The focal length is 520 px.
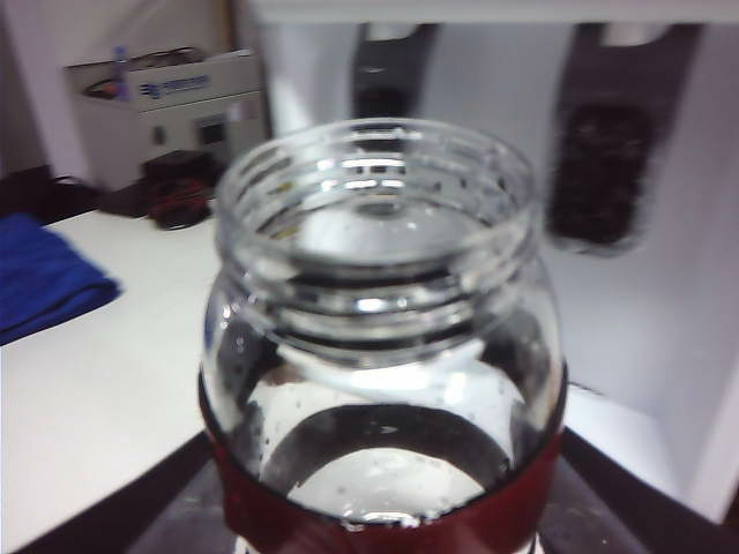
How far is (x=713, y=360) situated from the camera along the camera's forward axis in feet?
0.70

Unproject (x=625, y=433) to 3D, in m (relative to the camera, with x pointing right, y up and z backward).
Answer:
(0.130, -0.082, -0.275)

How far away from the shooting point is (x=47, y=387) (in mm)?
357

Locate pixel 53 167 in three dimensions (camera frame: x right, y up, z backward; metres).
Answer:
(-1.354, 0.454, -2.217)

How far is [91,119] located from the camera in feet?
6.05

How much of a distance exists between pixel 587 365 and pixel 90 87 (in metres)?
2.04

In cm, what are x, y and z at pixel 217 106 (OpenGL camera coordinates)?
(-57.9, 61.9, -192.6)

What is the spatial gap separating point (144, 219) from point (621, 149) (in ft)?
1.88

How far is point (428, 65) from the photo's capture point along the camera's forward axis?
0.769 feet

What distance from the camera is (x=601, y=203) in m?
0.20

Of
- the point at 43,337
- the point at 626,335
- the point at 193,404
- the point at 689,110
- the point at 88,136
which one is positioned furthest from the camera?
the point at 88,136

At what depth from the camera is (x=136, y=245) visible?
564 mm

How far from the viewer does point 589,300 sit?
271 mm

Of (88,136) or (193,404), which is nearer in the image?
(193,404)

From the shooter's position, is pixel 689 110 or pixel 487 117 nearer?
pixel 689 110

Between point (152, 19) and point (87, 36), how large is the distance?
0.26 m

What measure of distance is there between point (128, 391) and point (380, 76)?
25.9cm

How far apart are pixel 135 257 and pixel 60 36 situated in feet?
5.79

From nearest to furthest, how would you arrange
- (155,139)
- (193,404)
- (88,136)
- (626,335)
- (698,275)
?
(698,275) → (626,335) → (193,404) → (155,139) → (88,136)

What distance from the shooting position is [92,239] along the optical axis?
0.58 metres

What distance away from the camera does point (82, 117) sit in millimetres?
1881

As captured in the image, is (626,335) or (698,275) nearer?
(698,275)

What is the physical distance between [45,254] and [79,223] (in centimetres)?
14.5
